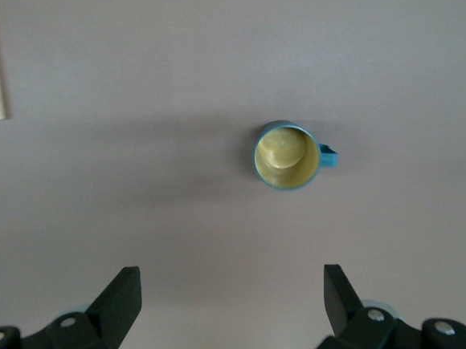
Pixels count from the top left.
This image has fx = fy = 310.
Input: Determine which is closer to the fingertips between the cup at pixel x=289, y=156 and the handle at pixel x=329, y=156.
Output: handle
